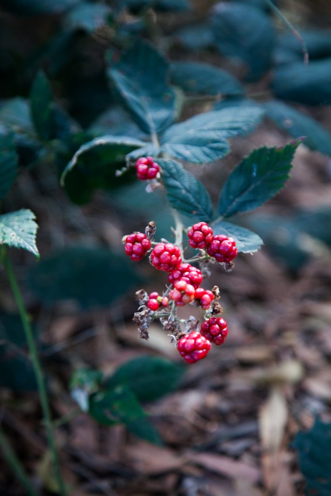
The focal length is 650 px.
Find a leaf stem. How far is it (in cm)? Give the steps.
Position in the image: (178, 230)
Opposite edges: (174, 209), (183, 257)
Span in the image = √((183 - 174)² + (257 - 209)²) = 49 px
Real span ≈ 2.3 cm
Depth = focal length · real span / span in the image = 650 · 2.3 / 49 = 30.5 cm
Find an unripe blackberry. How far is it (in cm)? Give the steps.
Position in the image: (193, 347)
Opposite edges: (179, 351), (210, 343)
Span in the image = √((210 - 179)² + (351 - 343)²) = 32 px
Real span ≈ 1.3 cm
Depth = focal length · real span / span in the image = 650 · 1.3 / 32 = 26.4 cm
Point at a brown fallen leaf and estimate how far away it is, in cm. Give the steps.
Position in the image: (225, 466)
Opposite edges: (185, 454), (260, 476)
Span in the image = √((260 - 185)² + (476 - 454)²) = 78 px
Real span ≈ 4.8 cm
Depth = focal length · real span / span in the image = 650 · 4.8 / 78 = 40.0 cm
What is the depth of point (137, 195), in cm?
53.7
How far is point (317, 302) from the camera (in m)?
0.526
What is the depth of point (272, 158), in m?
0.298
